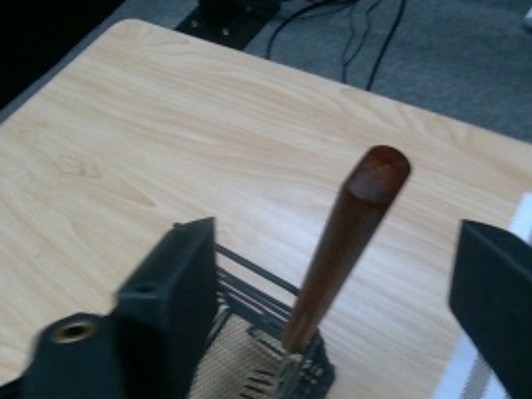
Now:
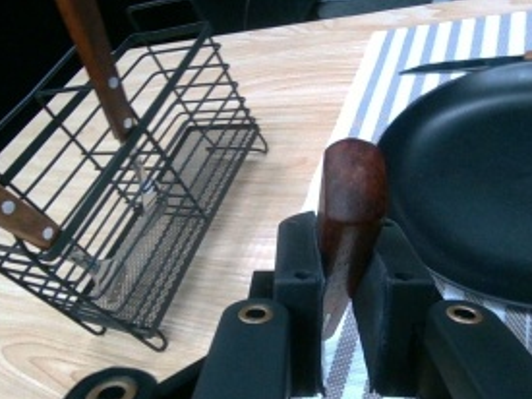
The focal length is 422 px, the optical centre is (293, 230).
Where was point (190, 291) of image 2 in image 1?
out of view
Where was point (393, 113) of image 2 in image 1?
out of view
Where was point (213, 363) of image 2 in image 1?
on the gripper
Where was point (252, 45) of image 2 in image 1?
[341, 119]
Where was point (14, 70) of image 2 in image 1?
out of view
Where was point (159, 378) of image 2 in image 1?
out of view
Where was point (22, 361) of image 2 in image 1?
out of view
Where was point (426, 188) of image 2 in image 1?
out of view
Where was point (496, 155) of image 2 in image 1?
out of view
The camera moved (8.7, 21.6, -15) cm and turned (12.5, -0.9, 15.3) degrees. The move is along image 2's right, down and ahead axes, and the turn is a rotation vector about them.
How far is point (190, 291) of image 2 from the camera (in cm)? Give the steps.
Match in image 1: out of view, so can't triangulate
Depth ≈ 32.5 cm
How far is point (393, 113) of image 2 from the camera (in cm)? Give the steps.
Match in image 1: out of view, so can't triangulate
Depth ≈ 37.6 cm
